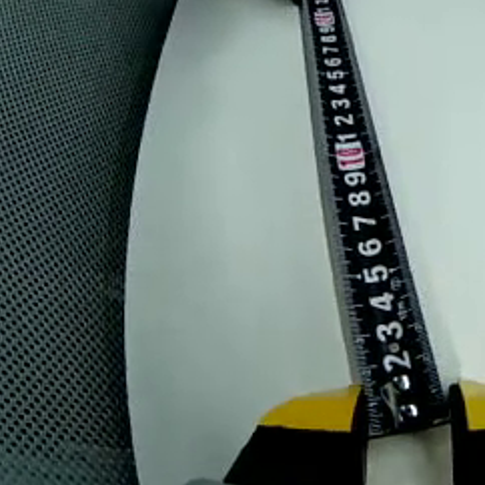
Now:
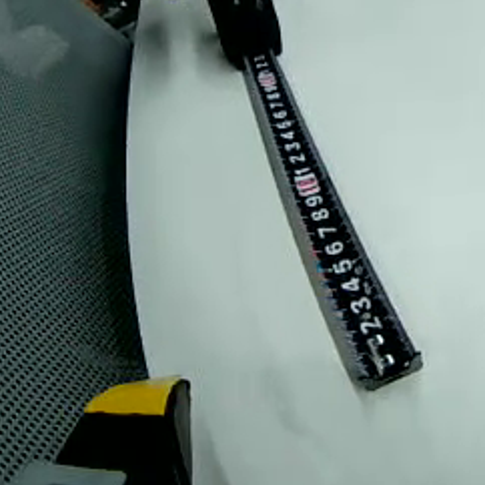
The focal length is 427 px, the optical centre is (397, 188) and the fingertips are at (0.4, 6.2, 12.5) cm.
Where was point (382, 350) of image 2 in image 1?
[405, 397]
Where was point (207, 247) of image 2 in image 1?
[221, 207]
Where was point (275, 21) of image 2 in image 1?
out of view
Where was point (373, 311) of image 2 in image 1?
[404, 343]
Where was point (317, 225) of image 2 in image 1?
[353, 212]
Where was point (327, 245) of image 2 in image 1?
[361, 242]
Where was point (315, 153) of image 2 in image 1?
[367, 116]
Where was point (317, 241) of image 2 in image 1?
[349, 234]
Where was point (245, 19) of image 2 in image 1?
out of view
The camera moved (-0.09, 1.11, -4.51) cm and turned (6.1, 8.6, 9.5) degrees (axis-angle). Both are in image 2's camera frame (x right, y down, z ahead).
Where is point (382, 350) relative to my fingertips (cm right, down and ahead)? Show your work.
Same point in image 1: (405, 397)
Lens distortion: noticeable, but triangulation still works here
Without the rotation = (405, 397) rotated by (-6.1, -8.6, -9.5) degrees = (380, 458)
Shift in y = 458 - 350 = 108 px
Pixels from centre = 458 - 188 = 270 px
Depth = (focal length · move down - pixels from centre · move ahead) / shift = (427 · 1.11 - 270 · (-4.51)) / 108 = (473.97 - (-1217.7)) / 108 = 1691.67 / 108 = 15.7 cm
Right of the camera ≈ -0.6 cm
Down from the camera ≈ 6.2 cm
Offset = (right, down, depth) - fingertips = (-0.6, 6.2, 15.7) - (0.4, 6.2, 12.5) = (-1.0, 0.0, 3.2) cm
Is that point where the fingertips would close? no
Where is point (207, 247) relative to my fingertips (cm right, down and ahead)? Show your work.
Same point in image 1: (221, 207)
Lens distortion: noticeable, but triangulation still works here
Without the rotation = (221, 207) rotated by (-6.1, -8.6, -9.5) degrees = (148, 293)
Shift in x = 148 - 207 = -59 px
Pixels from centre = 148 - 397 = -249 px
Depth = (focal length · move right - pixels from centre · move ahead) / shift = (427 · (-0.09) - (-249) · (-4.51)) / (-59) = (-38.43 - 1122.99) / (-59) = -1161.42 / (-59) = 19.7 cm
Right of the camera ≈ -9.5 cm
Down from the camera ≈ 3.0 cm
Offset = (right, down, depth) - fingertips = (-9.5, 3.0, 19.7) - (0.4, 6.2, 12.5) = (-9.9, -3.2, 7.2) cm
Is that point where the fingertips would close? no
